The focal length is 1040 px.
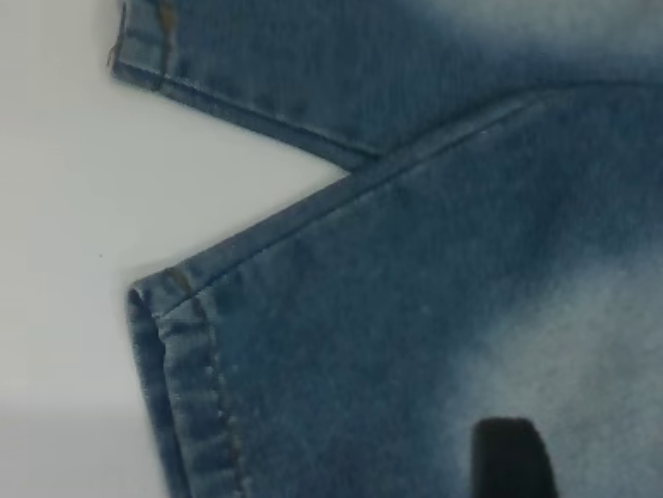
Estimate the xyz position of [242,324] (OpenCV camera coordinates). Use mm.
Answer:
(-25, 21, 291)

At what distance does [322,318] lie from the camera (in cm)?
29.6

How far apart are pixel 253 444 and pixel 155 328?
42 millimetres

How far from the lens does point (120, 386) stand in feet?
0.940

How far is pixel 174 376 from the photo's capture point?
0.940 feet

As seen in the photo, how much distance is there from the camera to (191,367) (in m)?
0.288

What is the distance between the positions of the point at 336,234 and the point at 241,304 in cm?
3.4

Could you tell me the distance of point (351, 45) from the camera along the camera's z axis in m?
0.297

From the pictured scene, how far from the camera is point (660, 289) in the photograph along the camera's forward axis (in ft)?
1.005

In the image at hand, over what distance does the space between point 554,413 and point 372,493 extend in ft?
0.188

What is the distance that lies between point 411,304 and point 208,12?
0.326ft

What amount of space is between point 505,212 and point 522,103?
3.2 centimetres

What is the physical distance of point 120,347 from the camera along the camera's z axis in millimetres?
287

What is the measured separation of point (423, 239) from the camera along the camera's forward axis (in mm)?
300

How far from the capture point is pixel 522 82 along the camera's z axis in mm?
304

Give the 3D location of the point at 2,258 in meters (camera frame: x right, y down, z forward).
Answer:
(-0.087, 0.003, 0.283)

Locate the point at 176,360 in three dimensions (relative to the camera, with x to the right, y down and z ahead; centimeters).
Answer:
(-4.2, 3.1, 28.7)

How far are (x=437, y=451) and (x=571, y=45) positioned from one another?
0.125 meters
